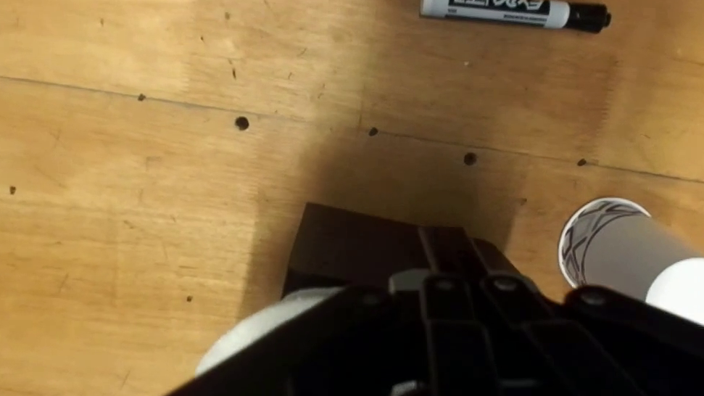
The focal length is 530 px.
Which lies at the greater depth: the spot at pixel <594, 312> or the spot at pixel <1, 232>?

spot at pixel <1, 232>

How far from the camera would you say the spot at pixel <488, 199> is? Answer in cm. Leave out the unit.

37.6

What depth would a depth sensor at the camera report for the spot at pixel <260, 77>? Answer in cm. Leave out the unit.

35.6

